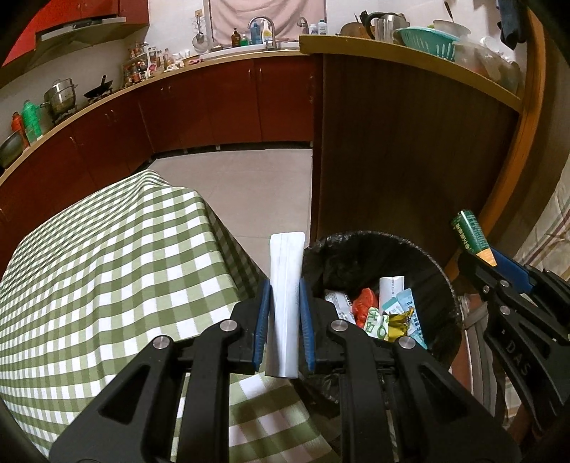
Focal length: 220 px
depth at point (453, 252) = 0.65 meters
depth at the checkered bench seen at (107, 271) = 0.18 meters
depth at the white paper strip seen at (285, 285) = 0.12 meters
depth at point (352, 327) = 0.08 meters
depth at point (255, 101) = 1.36 meters
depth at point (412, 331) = 0.23 meters
